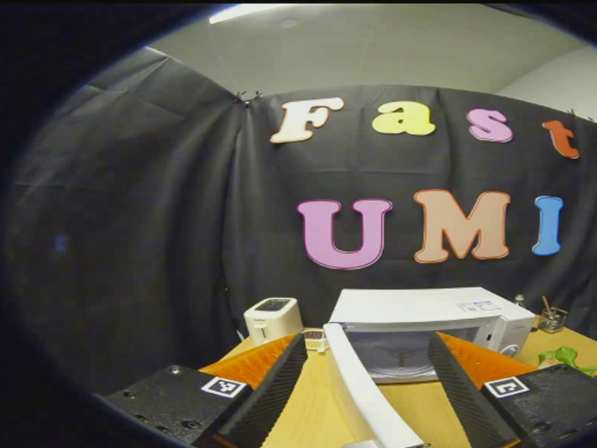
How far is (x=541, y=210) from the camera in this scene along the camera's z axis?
1.844ft

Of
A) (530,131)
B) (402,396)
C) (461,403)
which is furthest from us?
(530,131)

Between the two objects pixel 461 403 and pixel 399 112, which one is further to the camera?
pixel 399 112

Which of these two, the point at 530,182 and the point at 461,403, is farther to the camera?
the point at 530,182

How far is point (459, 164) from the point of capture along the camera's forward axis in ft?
2.250

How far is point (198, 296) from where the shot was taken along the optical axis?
79.8 cm

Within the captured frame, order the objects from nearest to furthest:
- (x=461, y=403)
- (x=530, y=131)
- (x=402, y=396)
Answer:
(x=461, y=403) → (x=402, y=396) → (x=530, y=131)

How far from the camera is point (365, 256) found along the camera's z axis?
0.764m

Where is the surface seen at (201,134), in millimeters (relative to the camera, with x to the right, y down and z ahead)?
(-377, -370, 808)

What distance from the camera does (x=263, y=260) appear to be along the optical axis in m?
0.855

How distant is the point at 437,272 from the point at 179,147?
997 millimetres

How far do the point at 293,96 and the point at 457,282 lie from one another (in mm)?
1000

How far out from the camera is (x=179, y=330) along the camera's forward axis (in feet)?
2.322

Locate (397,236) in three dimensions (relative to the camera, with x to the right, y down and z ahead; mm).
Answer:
(314, 44, 739)

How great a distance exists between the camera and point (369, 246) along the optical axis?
2.498 feet

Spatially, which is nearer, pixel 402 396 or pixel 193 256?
pixel 402 396

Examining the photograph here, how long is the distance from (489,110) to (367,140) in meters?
0.533

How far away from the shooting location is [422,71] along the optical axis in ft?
3.752

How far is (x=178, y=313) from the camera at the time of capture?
720 mm

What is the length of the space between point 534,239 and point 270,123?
1119 millimetres

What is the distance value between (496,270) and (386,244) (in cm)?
42.2

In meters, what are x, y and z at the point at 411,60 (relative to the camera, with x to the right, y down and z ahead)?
(0.606, -1.245, 1.150)

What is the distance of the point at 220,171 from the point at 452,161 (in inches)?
32.87
